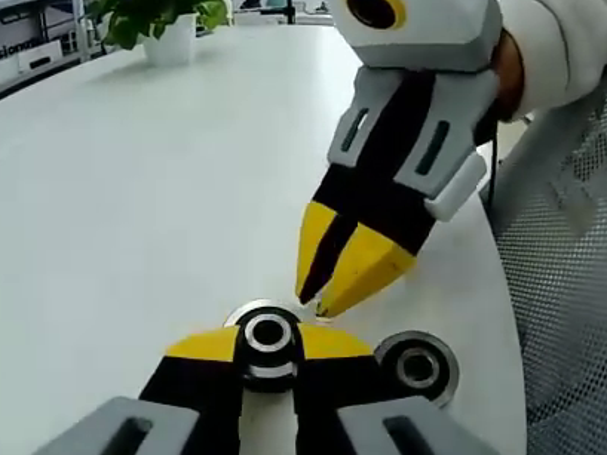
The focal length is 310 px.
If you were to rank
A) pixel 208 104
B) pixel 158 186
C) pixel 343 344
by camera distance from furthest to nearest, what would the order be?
1. pixel 208 104
2. pixel 158 186
3. pixel 343 344

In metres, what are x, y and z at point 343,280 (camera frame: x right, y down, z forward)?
(0.017, 0.023, 0.133)

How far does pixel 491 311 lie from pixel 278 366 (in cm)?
12.7

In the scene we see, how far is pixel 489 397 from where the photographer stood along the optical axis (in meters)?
0.12

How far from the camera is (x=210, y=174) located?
0.871 feet

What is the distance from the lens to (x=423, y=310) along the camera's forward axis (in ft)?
0.54

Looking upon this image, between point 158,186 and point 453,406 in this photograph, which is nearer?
point 453,406

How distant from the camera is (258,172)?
268mm

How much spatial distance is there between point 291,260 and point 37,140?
446 millimetres

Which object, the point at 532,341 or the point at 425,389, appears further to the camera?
the point at 532,341

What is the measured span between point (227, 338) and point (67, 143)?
392mm

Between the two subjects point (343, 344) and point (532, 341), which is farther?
point (532, 341)

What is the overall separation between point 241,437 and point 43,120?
0.60m

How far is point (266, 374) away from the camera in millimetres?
119

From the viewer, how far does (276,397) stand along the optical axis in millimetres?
126

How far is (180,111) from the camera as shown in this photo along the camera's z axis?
0.39 m

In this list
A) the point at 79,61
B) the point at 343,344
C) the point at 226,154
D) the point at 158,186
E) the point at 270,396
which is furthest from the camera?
the point at 79,61

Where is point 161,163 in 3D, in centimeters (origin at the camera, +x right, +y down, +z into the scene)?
(-13.9, -6.0, 28.0)

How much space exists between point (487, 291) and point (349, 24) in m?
0.17

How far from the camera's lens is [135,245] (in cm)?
19.5

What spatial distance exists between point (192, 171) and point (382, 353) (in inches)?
8.75

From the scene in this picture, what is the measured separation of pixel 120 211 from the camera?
0.22 meters

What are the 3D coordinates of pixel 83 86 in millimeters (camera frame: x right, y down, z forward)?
(-532, -327, 570)
